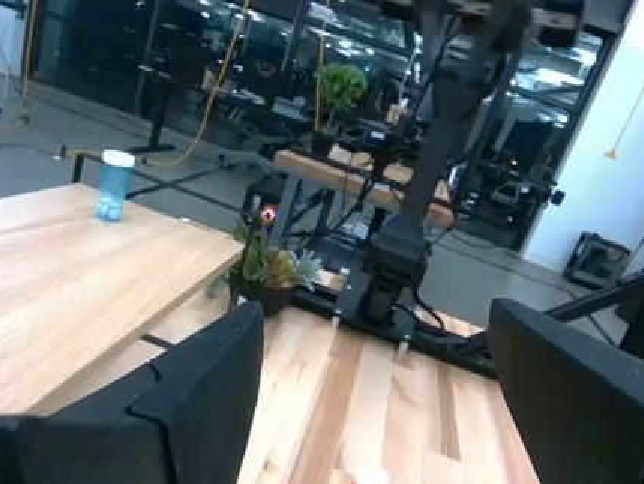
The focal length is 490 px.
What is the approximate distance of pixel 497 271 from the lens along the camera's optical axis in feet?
13.209

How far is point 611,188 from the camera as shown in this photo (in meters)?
4.200

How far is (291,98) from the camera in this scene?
144.29 inches

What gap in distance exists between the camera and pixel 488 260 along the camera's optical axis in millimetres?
4267

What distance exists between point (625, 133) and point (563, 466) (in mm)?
4846

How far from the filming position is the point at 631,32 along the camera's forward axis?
3.891 m

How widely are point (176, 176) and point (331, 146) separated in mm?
1767

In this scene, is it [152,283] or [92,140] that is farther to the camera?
[92,140]

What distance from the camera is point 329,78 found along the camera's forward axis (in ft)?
7.474

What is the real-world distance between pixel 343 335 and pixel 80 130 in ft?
13.204

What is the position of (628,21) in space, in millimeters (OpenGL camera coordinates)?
(2513, 1805, -3882)

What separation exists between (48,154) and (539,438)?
3.958m

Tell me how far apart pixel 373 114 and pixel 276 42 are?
1480 millimetres

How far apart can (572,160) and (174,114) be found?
11.385 feet

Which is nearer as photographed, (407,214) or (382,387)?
(382,387)

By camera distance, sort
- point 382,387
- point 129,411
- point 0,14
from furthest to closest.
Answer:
point 0,14 → point 382,387 → point 129,411

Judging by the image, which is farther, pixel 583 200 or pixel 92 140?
pixel 583 200

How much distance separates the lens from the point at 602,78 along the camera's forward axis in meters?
4.028

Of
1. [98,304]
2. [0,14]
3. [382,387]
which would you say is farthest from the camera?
[0,14]

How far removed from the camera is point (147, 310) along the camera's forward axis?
13.18 inches

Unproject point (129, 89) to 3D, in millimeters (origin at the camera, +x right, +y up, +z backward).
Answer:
(-1660, 1319, -4214)

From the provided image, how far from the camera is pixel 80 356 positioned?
268 mm

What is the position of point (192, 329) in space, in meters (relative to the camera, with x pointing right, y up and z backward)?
(-0.157, -0.107, -0.597)
